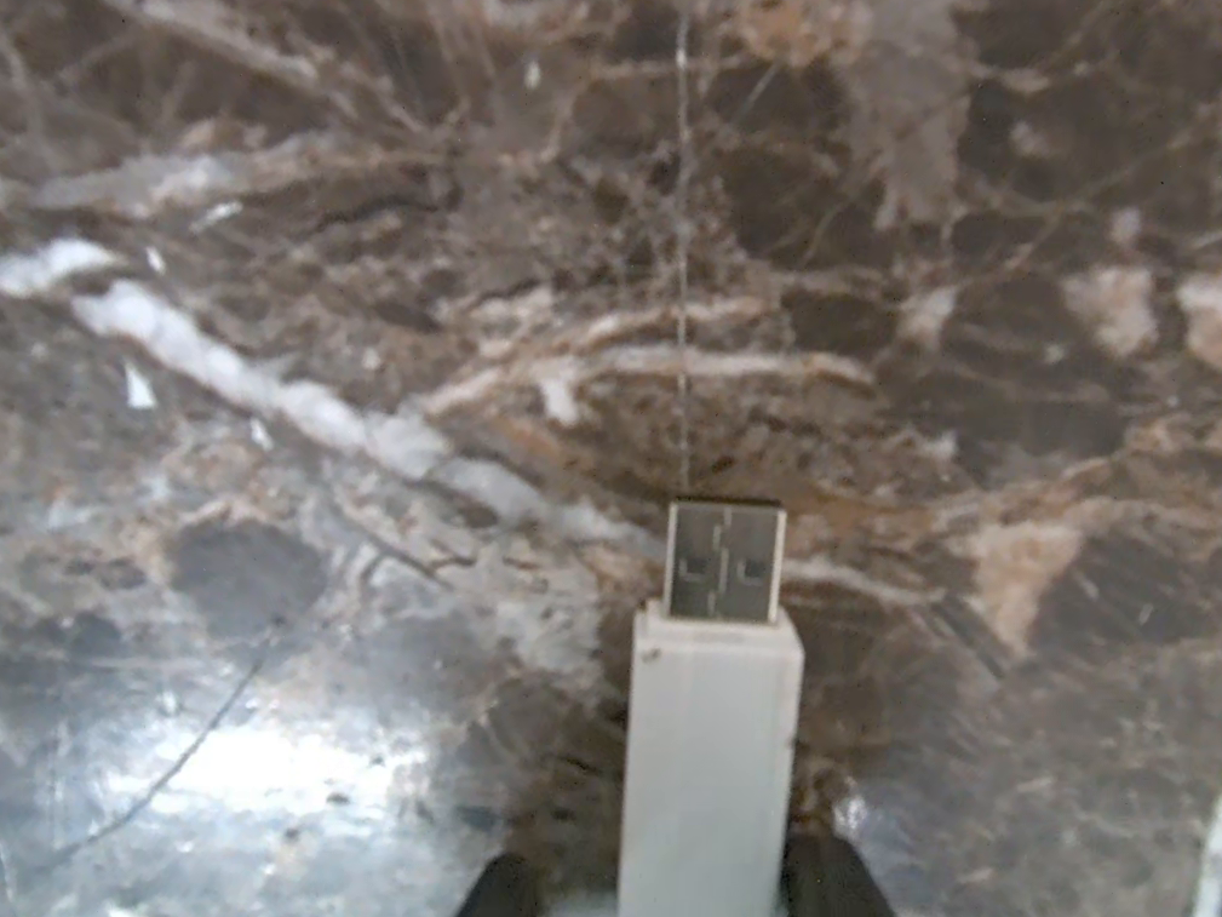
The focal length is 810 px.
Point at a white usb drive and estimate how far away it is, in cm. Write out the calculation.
Location: (717, 647)
Edge pixels: (628, 741), (792, 751)
Span in the image = sqrt((792 - 628)^2 + (751 - 741)^2) = 164 px
Real span: about 1.7 cm
Depth = focal length * real span / span in the image = 810 * 1.7 / 164 = 8.4 cm
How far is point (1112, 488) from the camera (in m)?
0.090
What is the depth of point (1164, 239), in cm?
8.5
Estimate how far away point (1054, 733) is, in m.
0.096
